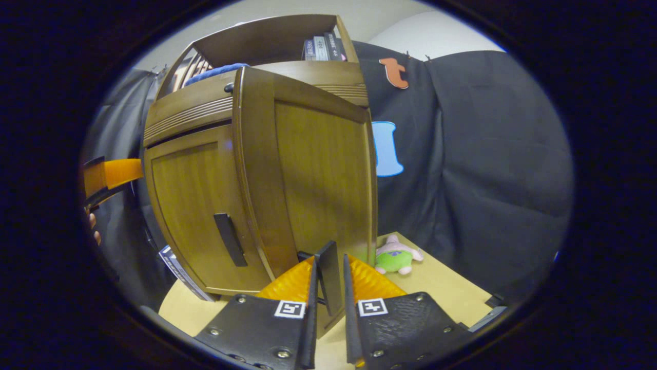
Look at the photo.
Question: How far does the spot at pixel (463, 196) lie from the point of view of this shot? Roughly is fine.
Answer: 67 centimeters

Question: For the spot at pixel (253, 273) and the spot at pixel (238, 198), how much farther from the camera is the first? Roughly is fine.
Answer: 5 centimeters

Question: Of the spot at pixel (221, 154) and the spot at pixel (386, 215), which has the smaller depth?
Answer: the spot at pixel (221, 154)

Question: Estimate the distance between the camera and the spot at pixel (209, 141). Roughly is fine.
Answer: 24 centimeters

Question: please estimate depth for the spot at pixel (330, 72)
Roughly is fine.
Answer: 25 centimeters

